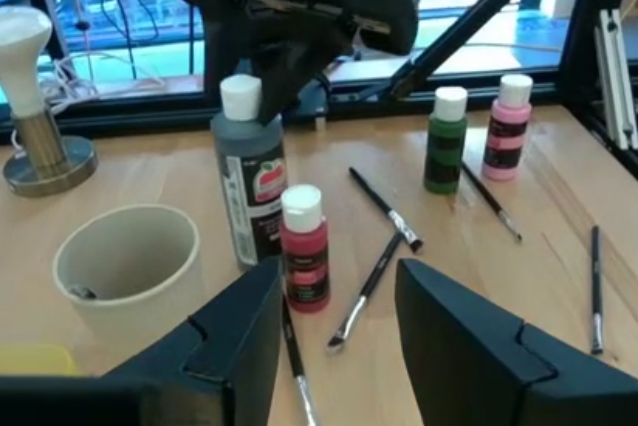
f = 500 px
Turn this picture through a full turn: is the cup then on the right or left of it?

left

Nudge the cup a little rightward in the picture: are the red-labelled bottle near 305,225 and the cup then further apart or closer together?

closer together

